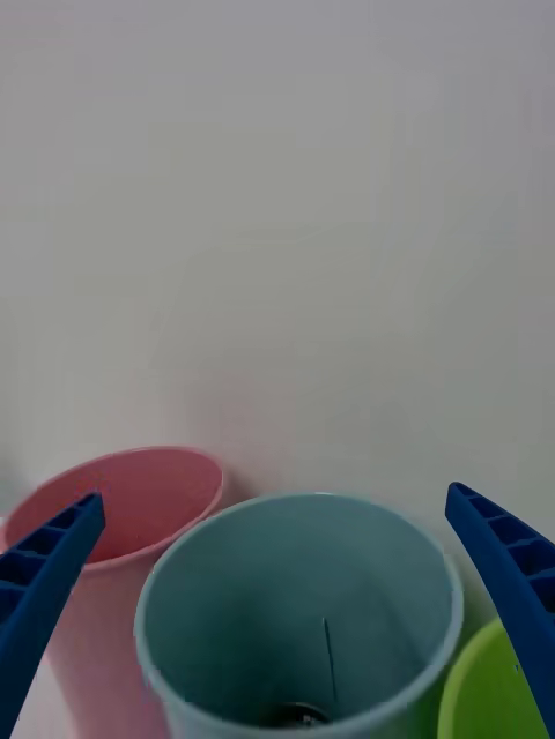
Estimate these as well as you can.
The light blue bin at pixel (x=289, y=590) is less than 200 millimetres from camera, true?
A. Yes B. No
B
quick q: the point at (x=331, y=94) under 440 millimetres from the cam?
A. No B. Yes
B
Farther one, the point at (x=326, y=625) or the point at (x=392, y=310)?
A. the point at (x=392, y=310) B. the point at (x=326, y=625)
B
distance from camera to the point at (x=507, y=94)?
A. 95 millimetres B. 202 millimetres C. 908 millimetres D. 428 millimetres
B
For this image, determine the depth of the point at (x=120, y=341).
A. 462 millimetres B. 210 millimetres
A
